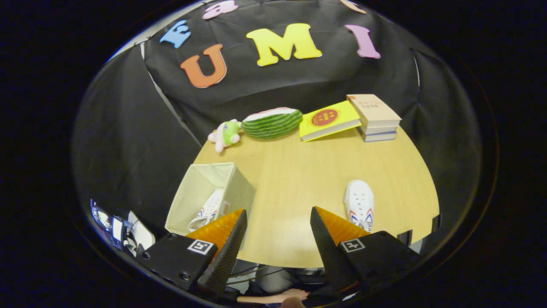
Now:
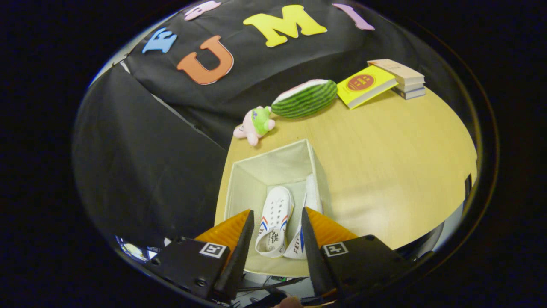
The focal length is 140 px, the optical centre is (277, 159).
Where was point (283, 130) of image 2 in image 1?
[245, 145]
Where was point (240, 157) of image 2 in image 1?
[205, 159]
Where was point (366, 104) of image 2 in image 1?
[320, 140]
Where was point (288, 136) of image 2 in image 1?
[245, 152]
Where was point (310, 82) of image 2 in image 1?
[277, 110]
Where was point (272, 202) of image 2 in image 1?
[212, 199]
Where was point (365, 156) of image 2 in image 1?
[290, 185]
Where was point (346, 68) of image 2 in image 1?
[324, 98]
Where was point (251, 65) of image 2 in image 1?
[240, 80]
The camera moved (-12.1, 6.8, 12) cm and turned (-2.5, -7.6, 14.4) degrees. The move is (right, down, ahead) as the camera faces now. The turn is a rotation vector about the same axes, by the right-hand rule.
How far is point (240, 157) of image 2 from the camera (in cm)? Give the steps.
Match in image 1: (205, 159)
Lens distortion: too large to triangulate
Estimated depth ≈ 63.2 cm
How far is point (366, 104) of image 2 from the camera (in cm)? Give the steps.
Match in image 1: (320, 140)
Lens distortion: too large to triangulate
Estimated depth ≈ 43.8 cm
